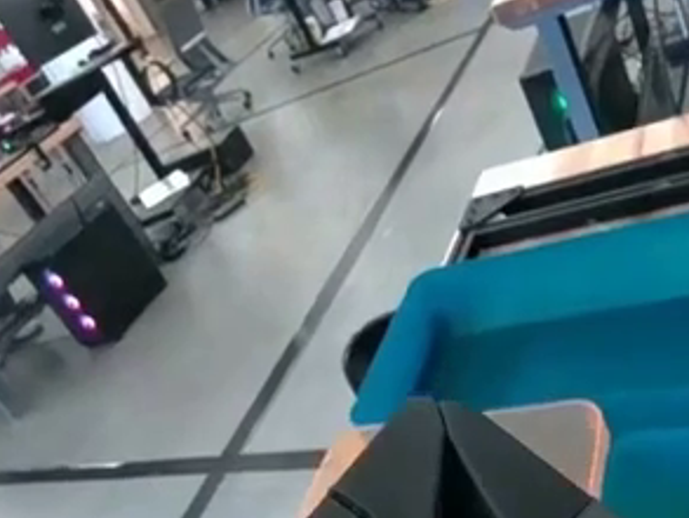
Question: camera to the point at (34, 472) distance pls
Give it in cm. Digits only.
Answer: 293.2

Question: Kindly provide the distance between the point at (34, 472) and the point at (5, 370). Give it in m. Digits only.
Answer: 1.277

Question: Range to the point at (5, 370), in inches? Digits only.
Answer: 159.2

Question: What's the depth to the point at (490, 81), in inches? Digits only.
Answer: 163.7

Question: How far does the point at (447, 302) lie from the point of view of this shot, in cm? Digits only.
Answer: 66.7

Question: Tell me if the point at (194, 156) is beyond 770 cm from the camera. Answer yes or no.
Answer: no

